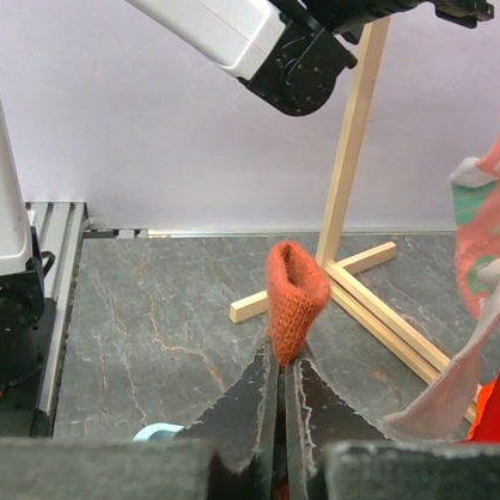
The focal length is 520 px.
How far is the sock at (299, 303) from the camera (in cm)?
13.0
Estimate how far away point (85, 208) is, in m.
0.75
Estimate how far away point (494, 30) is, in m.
0.70
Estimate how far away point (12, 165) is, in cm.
37.6
